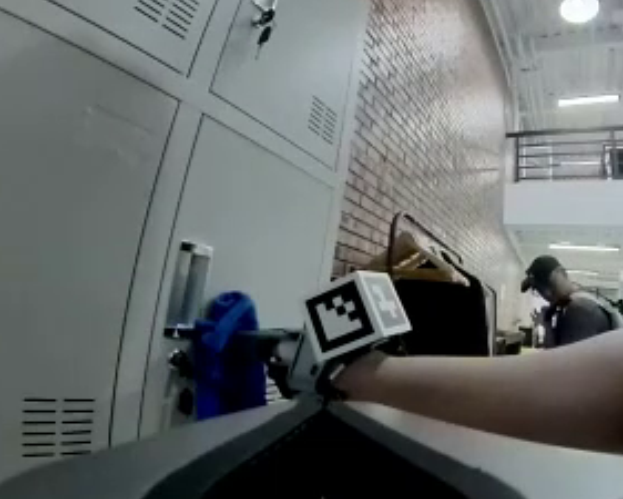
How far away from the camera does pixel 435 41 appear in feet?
7.10

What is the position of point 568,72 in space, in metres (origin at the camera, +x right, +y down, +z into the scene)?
(3.600, -2.491, 3.638)

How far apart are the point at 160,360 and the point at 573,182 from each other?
4974mm

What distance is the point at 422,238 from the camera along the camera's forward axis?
1.39 m

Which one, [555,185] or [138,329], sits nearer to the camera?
[138,329]

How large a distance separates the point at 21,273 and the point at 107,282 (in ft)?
0.26

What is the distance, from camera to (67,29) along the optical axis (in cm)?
23.7

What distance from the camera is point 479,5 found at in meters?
3.50

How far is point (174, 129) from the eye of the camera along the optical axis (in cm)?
33.5

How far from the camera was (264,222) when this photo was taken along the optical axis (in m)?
0.44

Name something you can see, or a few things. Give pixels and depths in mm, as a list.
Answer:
- cloth (218,351): 338 mm

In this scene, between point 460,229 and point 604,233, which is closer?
point 460,229

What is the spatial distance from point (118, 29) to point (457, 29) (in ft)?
11.00

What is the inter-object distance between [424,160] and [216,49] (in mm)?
1838

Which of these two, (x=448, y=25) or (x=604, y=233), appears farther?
(x=604, y=233)

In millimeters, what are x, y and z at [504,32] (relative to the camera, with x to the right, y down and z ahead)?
(2585, -2932, 3629)

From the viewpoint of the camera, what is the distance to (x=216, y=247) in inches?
15.13

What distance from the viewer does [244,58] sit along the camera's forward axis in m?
0.40
